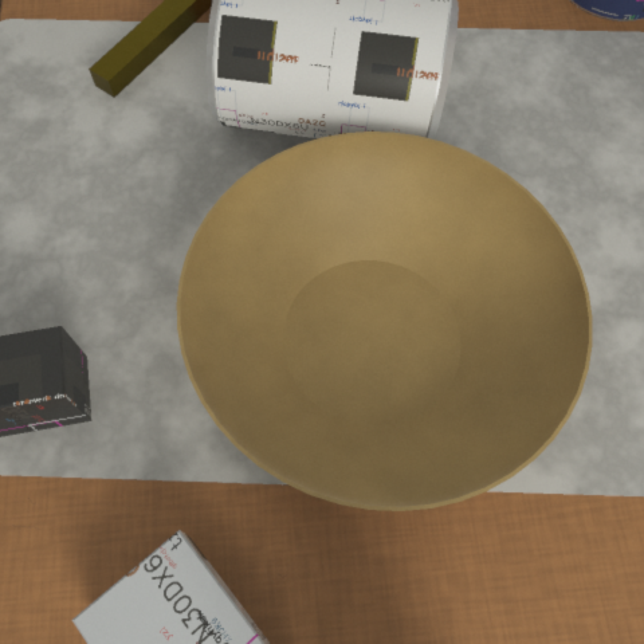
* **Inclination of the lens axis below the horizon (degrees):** 67°
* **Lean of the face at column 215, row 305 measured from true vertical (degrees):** 43°
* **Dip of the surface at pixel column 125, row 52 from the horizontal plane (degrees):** 1°
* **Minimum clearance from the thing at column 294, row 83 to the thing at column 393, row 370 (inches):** 0.4 inches
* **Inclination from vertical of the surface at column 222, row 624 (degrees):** 90°
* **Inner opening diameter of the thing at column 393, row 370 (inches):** 6.4 inches
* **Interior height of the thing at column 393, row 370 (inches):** 1.7 inches
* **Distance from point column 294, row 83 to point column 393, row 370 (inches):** 5.4 inches
